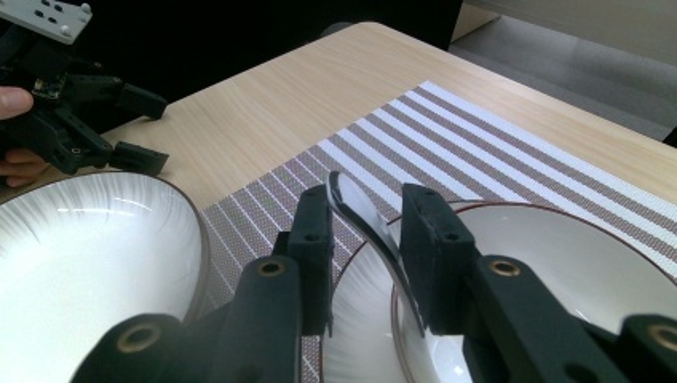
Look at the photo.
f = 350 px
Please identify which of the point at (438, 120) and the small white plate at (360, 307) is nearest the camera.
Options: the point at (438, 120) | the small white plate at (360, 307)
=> the small white plate at (360, 307)
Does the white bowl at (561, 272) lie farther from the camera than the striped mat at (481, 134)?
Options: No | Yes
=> No
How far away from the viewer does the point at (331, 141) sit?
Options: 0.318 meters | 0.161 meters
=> 0.318 meters
